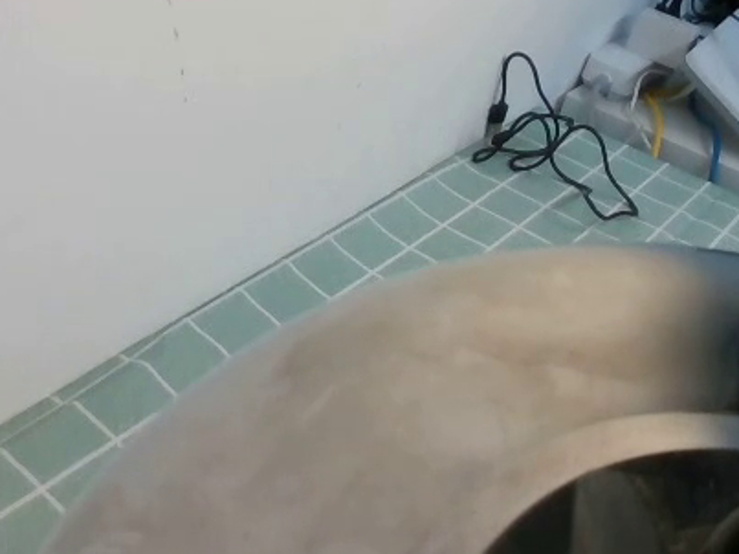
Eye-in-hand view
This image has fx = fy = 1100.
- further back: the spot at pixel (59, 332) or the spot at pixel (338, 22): the spot at pixel (338, 22)
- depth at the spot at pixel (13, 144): 458 mm
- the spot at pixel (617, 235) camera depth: 919 mm
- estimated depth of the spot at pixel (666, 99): 1128 mm
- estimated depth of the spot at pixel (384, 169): 791 mm
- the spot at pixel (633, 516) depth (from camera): 100 mm
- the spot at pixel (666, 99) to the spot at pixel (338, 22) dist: 585 mm
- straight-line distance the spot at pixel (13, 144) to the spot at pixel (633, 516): 404 mm
